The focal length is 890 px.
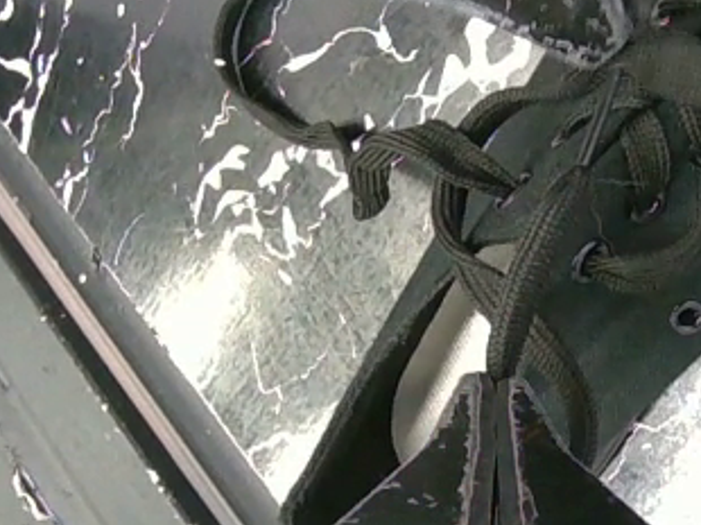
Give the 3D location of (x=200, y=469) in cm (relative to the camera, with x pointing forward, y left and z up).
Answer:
(34.8, 5.5, -7.8)

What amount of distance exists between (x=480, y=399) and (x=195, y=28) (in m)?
0.229

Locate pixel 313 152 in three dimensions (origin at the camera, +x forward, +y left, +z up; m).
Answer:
(0.294, 0.011, 0.035)

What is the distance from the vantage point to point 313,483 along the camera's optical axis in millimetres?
209

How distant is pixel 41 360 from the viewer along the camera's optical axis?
393 mm

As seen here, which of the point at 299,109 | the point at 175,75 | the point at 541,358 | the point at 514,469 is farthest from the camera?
the point at 175,75

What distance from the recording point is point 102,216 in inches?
14.30

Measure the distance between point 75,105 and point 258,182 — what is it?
99mm

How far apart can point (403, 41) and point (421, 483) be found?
0.635 ft

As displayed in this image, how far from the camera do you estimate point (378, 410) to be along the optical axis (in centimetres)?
20.5

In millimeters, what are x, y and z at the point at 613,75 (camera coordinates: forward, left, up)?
(162, -50, 35)

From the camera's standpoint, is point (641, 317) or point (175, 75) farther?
point (175, 75)

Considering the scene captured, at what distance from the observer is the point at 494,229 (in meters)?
0.169

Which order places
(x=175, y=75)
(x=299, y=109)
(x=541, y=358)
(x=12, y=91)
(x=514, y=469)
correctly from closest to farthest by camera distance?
(x=514, y=469) < (x=541, y=358) < (x=299, y=109) < (x=175, y=75) < (x=12, y=91)

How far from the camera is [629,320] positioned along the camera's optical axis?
0.175 m

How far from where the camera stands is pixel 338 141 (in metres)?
0.281

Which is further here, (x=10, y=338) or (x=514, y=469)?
(x=10, y=338)

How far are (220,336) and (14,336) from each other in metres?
0.121

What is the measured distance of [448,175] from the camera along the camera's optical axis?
0.175 m

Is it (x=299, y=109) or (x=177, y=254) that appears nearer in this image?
(x=299, y=109)

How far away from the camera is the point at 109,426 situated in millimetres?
370

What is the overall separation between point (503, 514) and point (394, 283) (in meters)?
0.190

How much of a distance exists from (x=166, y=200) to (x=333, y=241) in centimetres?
7.9
